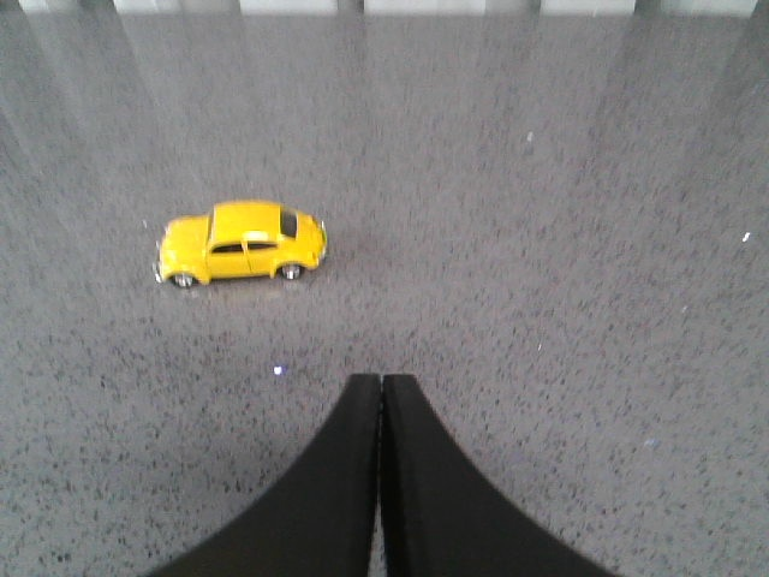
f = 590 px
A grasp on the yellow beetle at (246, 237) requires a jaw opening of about 4.8cm.
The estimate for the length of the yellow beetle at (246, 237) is 10.7cm.
